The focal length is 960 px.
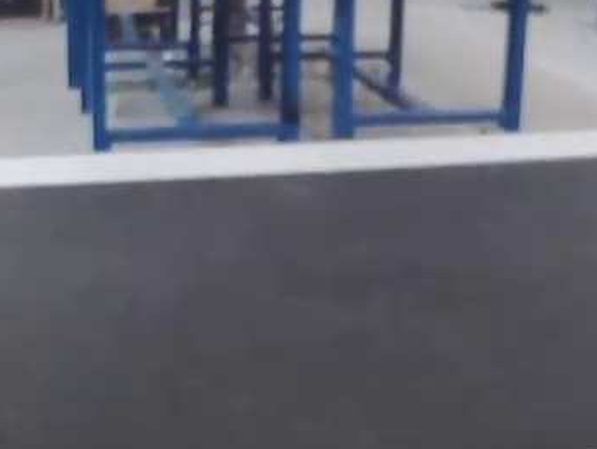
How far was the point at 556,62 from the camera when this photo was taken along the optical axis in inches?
218.26

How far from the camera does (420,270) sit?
790 millimetres

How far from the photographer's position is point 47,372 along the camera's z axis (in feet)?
1.969

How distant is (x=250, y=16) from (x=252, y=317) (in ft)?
13.841

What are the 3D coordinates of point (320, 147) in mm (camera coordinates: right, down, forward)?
(26, -92, 1129)

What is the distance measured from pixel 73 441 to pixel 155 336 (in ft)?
0.487

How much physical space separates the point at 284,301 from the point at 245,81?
4110 mm

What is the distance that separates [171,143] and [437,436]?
11.405 ft

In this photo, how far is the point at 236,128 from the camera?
11.827ft

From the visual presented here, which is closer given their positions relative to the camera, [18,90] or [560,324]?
[560,324]

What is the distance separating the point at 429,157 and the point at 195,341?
1.746ft

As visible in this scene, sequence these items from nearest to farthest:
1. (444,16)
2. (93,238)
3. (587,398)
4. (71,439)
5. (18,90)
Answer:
(71,439), (587,398), (93,238), (18,90), (444,16)

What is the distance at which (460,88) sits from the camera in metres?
4.531

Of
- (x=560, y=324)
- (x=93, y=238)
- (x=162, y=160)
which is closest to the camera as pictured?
(x=560, y=324)

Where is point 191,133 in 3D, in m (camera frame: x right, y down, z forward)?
(-0.408, -0.346, 3.608)

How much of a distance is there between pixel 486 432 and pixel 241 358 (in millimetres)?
176

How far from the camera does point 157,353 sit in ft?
2.090

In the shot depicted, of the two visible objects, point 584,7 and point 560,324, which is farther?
point 584,7

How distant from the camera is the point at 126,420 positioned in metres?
0.552

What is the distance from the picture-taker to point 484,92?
4444 millimetres

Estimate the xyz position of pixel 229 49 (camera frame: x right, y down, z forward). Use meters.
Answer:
(-0.352, -0.886, 4.759)

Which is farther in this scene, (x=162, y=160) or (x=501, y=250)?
(x=162, y=160)

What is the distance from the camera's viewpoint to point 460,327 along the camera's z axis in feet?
2.275
